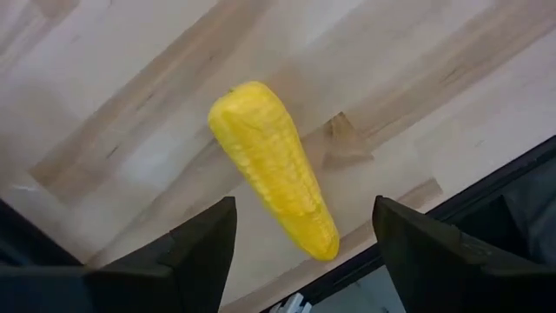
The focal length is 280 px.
Query: Next, the distance between pixel (25,139) and the corn near (274,169).
Result: about 0.157 metres
Query: Next, the distance between pixel (537,165) and pixel (267,73).
Result: about 0.189 metres
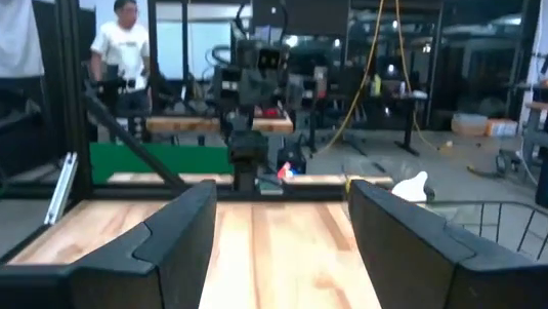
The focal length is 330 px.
Query: Next, the distance between pixel (508,152) and pixel (480,114).
Result: about 1.423 metres
Query: Next, the distance between pixel (312,4) and pixel (443,188).
Result: about 2.774 metres
